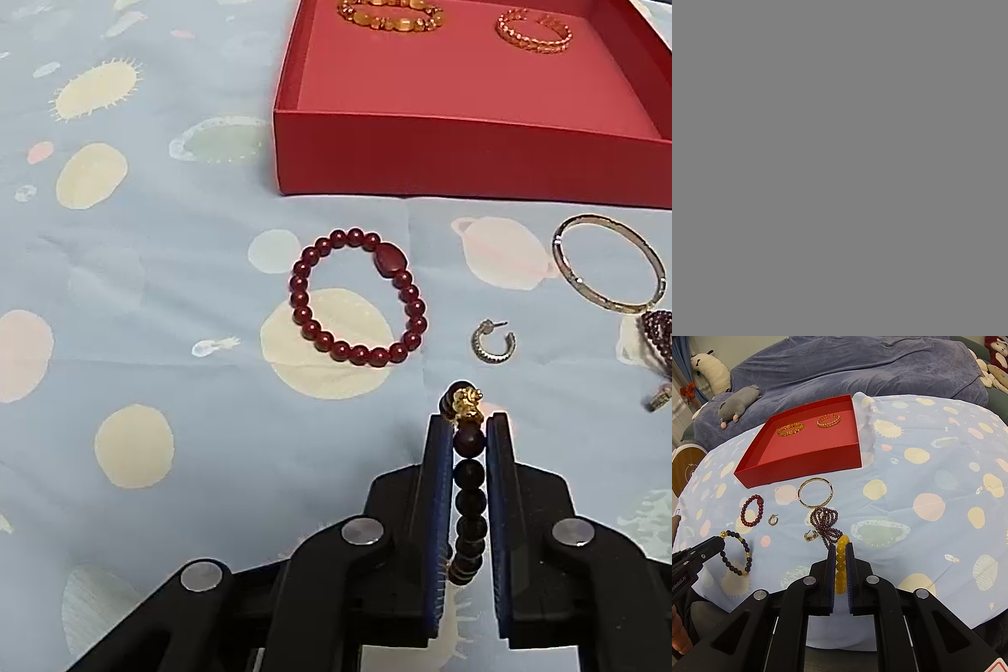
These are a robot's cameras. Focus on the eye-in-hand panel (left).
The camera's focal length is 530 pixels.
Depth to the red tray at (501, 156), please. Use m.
Roughly 0.223 m.
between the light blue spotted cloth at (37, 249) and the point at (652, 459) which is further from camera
The light blue spotted cloth at (37, 249).
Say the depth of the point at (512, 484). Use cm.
Roughly 8.9 cm.
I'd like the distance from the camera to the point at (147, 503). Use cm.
Roughly 18.2 cm.
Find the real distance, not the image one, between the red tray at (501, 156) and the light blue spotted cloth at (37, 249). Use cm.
Roughly 23.6 cm.
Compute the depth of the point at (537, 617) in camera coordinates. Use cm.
Roughly 6.4 cm.
